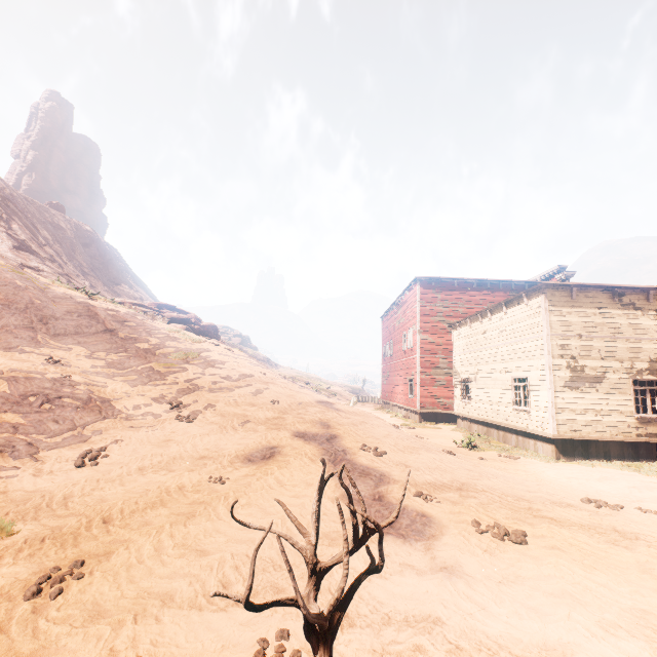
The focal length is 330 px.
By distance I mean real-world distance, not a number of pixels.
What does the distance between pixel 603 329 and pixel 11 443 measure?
19.8 meters

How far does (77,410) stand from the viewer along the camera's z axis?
9.36m

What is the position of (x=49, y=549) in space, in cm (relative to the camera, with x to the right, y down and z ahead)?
(-401, 318, 472)

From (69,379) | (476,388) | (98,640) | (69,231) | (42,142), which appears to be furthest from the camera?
(42,142)

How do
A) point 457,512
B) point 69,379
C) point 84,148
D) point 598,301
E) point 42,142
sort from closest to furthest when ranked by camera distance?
point 457,512 → point 69,379 → point 598,301 → point 42,142 → point 84,148

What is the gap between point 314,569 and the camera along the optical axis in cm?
260

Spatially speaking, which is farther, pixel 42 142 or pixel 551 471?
pixel 42 142

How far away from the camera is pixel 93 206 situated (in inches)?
2916

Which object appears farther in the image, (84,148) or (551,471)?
(84,148)

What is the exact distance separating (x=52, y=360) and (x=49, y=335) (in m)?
2.88

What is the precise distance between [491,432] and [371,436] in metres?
10.5

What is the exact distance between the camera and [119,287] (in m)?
57.9

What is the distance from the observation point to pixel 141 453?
8.17 m

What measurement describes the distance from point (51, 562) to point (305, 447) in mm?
5762

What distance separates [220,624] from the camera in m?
3.50

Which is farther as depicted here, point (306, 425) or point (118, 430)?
point (306, 425)

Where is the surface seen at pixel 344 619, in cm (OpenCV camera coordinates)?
(18, 323, 364)

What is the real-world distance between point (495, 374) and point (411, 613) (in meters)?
16.0

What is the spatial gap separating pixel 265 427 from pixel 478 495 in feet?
20.0

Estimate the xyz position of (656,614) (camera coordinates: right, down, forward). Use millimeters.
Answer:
(3970, 3461, 3977)

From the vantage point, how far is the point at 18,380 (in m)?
9.26

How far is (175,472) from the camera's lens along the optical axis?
24.3ft

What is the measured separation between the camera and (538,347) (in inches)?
556
